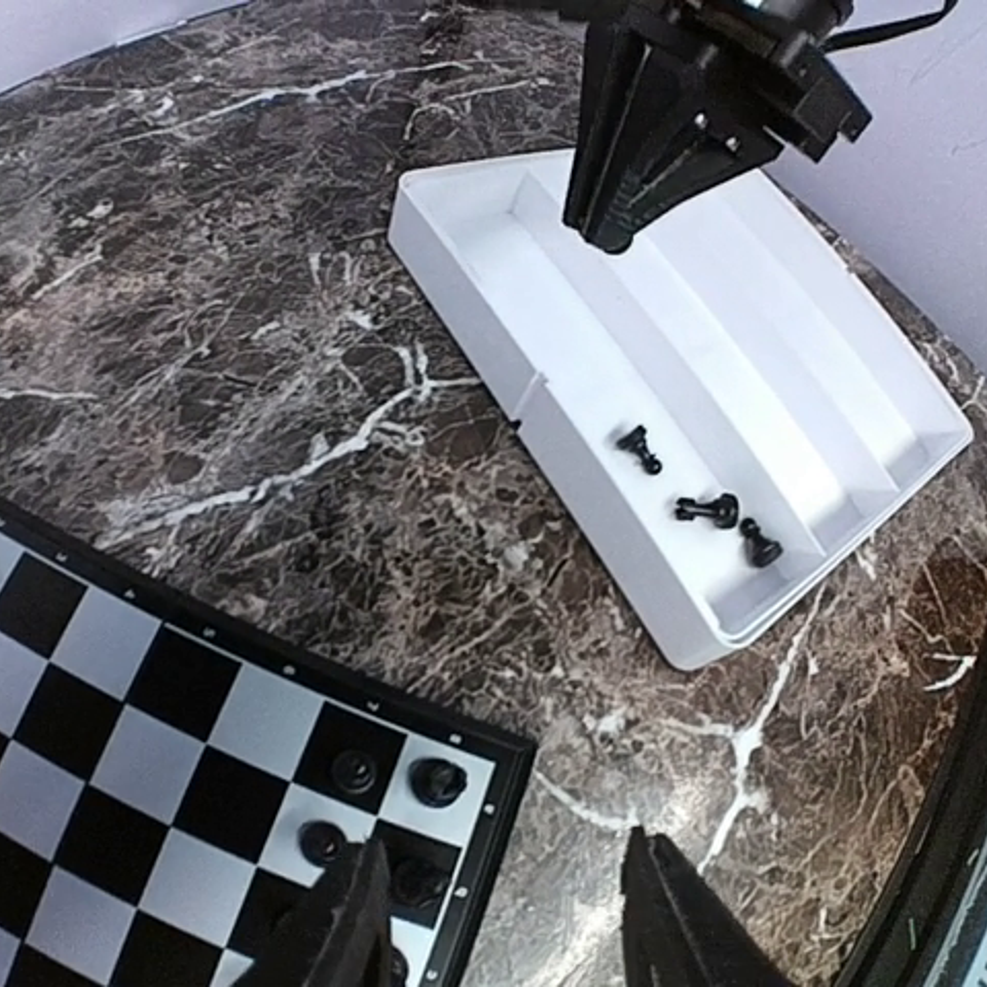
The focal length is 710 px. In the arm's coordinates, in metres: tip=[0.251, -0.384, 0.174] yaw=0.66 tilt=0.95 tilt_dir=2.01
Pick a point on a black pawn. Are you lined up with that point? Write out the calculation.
Black pawn: at (436, 780)
Going straight down, the gripper lands at: (373, 857)
Error right in the image ≈ 0.018 m
Error up in the image ≈ 0.028 m
Image right, in the arm's axes = (cos(yaw), sin(yaw)) = (cos(0.66), sin(0.66)) = (0.790, 0.613)
Image up, in the arm's axes = (-sin(yaw), cos(yaw)) = (-0.613, 0.790)
Move = error right · image right + error up · image up = 0.018 · (0.790, 0.613) + 0.028 · (-0.613, 0.790) = (-0.003, 0.033) m
New position = tip + move = (0.251, -0.384) + (-0.003, 0.033) = (0.248, -0.351) m
Distance to move = √((-0.003)² + 0.033²) = 0.033 m
Lined up (within 0.02 m)? 0.033 ≥ 0.02, so no
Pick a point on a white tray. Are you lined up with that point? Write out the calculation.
White tray: at (728, 338)
Going straight down, the gripper lands at: (373, 857)
Error right in the image ≈ 0.187 m
Error up in the image ≈ 0.271 m
Image right, in the arm's axes = (cos(yaw), sin(yaw)) = (cos(0.66), sin(0.66)) = (0.790, 0.613)
Image up, in the arm's axes = (-sin(yaw), cos(yaw)) = (-0.613, 0.790)
Move = error right · image right + error up · image up = 0.187 · (0.790, 0.613) + 0.271 · (-0.613, 0.790) = (-0.018, 0.329) m
New position = tip + move = (0.251, -0.384) + (-0.018, 0.329) = (0.233, -0.055) m
Distance to move = √((-0.018)² + 0.329²) = 0.329 m
Lined up (within 0.02 m)? 0.329 ≥ 0.02, so no
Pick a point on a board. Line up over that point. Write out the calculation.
Board: at (85, 807)
Going straight down, the gripper lands at: (373, 857)
Error right in the image ≈ -0.102 m
Error up in the image ≈ 0.007 m
Image right, in the arm's axes = (cos(yaw), sin(yaw)) = (cos(0.66), sin(0.66)) = (0.790, 0.613)
Image up, in the arm's axes = (-sin(yaw), cos(yaw)) = (-0.613, 0.790)
Move = error right · image right + error up · image up = -0.102 · (0.790, 0.613) + 0.007 · (-0.613, 0.790) = (-0.085, -0.057) m
New position = tip + move = (0.251, -0.384) + (-0.085, -0.057) = (0.166, -0.441) m
Distance to move = √((-0.085)² + (-0.057)²) = 0.102 m
Already lined up (within 0.02 m)? 0.102 ≥ 0.02, so no
